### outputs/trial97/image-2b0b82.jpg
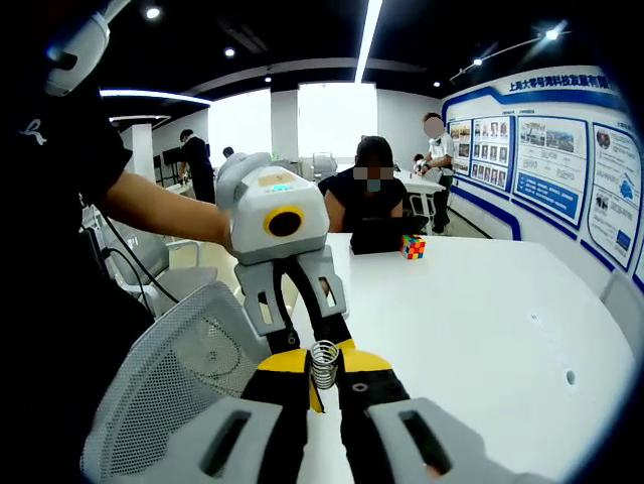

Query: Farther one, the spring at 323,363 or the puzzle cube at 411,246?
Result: puzzle cube
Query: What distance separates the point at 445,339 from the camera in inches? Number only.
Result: 12.8
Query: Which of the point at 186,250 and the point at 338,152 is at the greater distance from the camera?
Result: point at 338,152
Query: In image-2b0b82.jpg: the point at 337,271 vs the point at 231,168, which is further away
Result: point at 337,271
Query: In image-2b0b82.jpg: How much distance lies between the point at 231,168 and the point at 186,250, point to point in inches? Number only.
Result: 109.6
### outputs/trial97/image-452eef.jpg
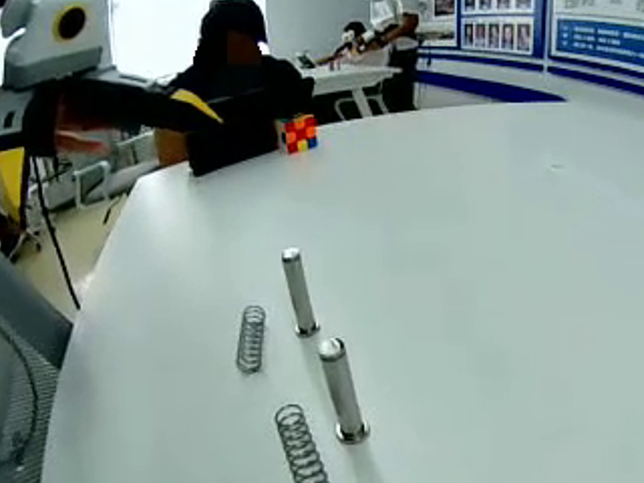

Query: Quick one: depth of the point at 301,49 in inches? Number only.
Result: 175.7
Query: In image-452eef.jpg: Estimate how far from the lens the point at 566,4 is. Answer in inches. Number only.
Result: 85.4
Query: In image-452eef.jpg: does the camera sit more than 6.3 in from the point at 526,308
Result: Yes
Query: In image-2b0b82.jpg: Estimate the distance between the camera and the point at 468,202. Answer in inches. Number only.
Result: 119.8
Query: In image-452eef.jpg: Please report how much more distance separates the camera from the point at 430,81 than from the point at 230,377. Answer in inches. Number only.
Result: 154.0
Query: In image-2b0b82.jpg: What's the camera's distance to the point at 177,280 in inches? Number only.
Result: 42.7
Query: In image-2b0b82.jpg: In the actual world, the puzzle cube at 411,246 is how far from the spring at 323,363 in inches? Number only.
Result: 21.3
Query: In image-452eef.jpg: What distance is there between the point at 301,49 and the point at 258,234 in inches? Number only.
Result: 180.0
